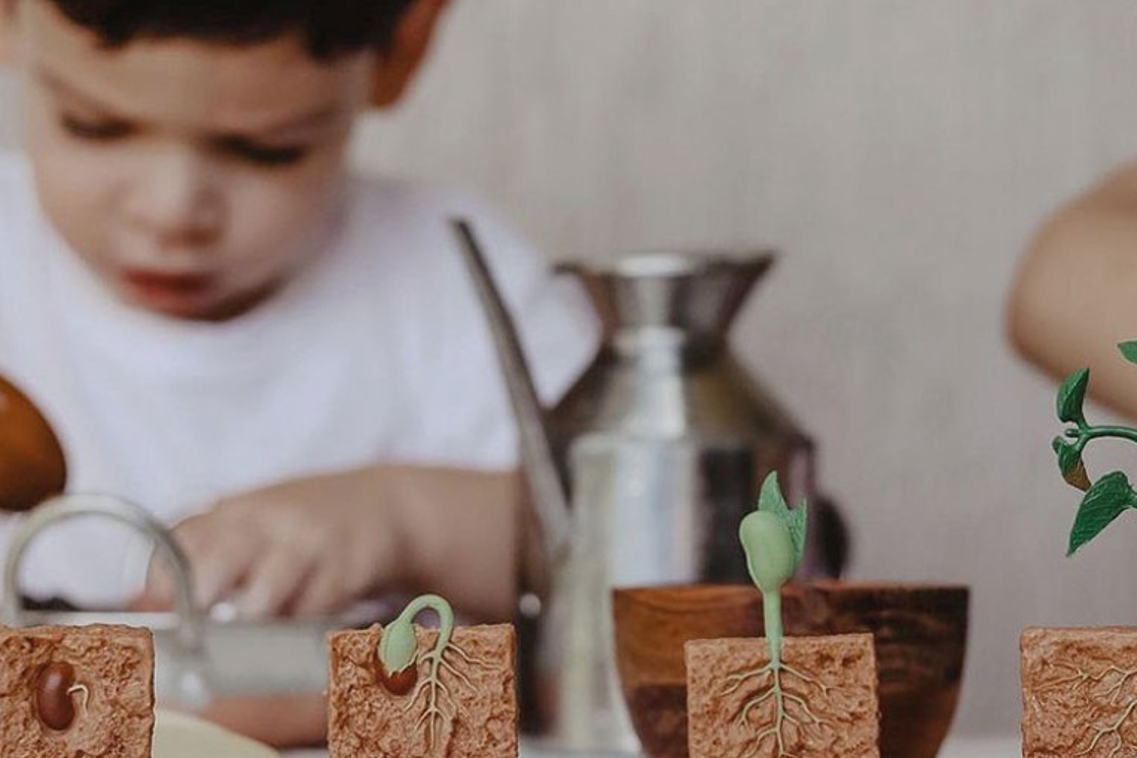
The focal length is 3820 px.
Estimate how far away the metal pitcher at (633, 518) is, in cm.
103.2
